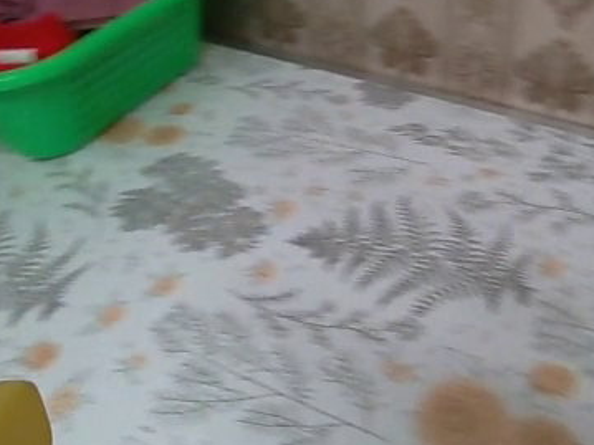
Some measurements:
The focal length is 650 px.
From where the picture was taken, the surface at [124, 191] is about 0.493m away.
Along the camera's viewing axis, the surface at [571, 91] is 0.510m out.
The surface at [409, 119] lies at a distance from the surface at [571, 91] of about 0.138m.
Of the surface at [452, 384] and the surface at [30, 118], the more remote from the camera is the surface at [30, 118].
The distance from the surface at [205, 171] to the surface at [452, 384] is 0.251m.
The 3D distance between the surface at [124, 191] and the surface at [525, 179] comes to 0.295m.
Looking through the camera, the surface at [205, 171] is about 0.502m away.
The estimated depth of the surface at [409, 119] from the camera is 0.524m.
